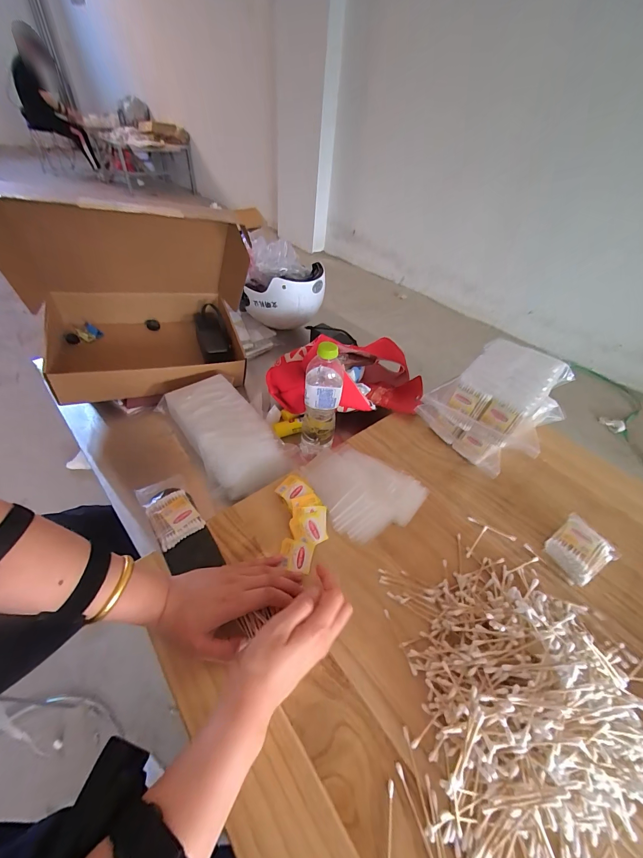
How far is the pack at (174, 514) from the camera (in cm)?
47.3
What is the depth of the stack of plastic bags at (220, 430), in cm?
59.7
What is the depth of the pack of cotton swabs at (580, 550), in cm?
46.5
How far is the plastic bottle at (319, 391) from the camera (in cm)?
58.9
